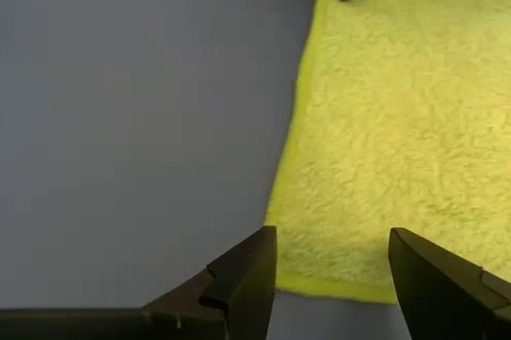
Input: From fingertips to the towel at pixel 458,142, what's the distance (cm)?
Output: 6.7
